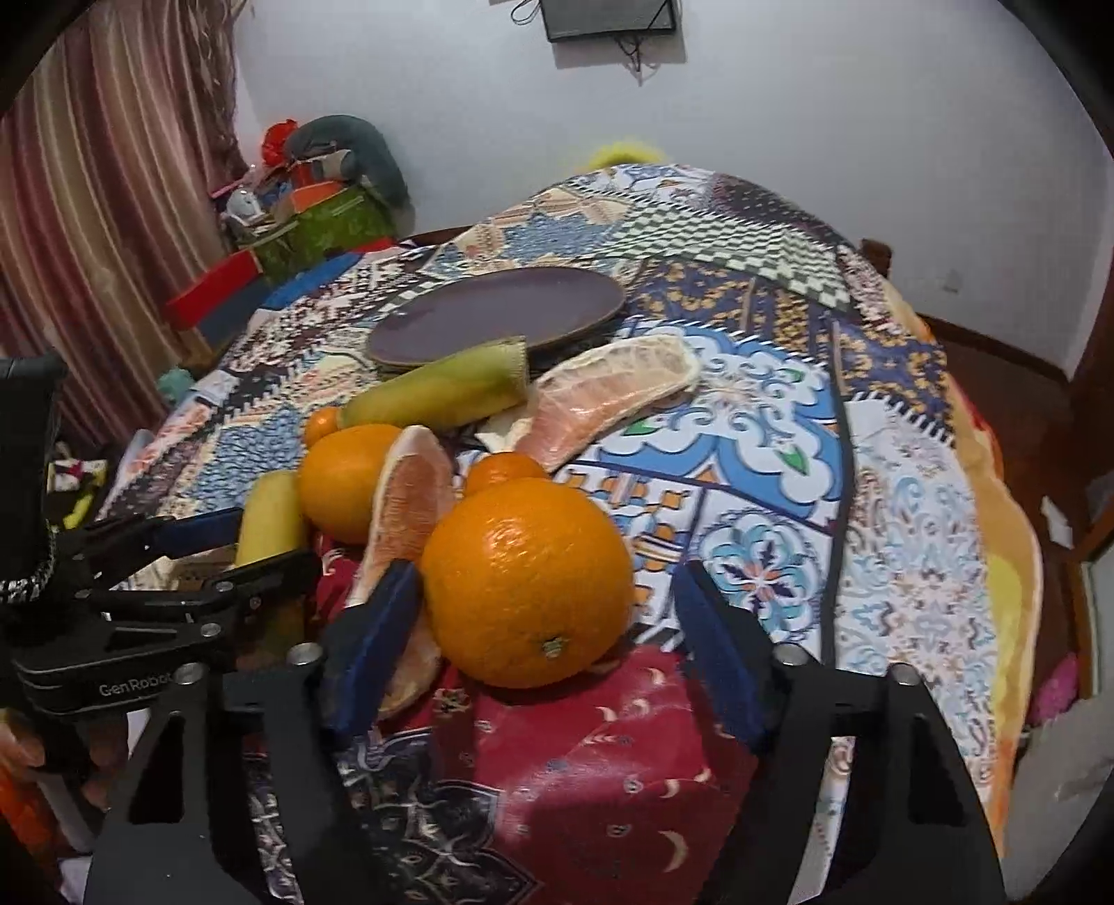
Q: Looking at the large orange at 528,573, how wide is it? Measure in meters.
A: About 0.058 meters
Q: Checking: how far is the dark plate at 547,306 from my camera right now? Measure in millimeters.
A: About 308 millimeters
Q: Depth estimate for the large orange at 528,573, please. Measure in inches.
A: About 4.1 inches
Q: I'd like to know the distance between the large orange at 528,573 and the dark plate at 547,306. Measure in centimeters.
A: About 24.9 centimeters
